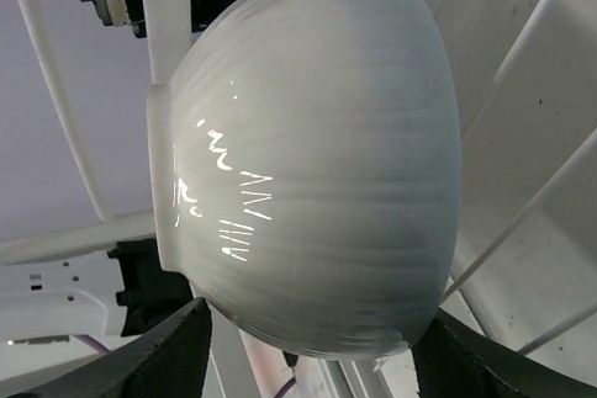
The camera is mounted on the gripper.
From the fingertips, the distance to the plain white bowl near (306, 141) comes to 6.0 cm.
